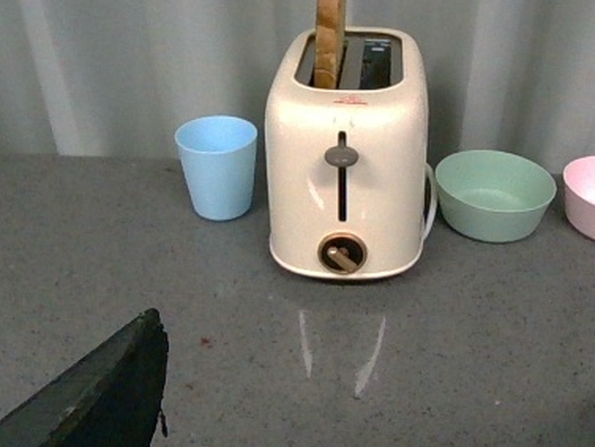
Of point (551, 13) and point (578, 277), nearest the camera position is point (578, 277).
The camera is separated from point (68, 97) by 0.710 m.
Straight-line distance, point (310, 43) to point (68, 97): 0.291 m.
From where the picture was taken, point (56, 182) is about 0.720 m away.
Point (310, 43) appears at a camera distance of 0.582 m.
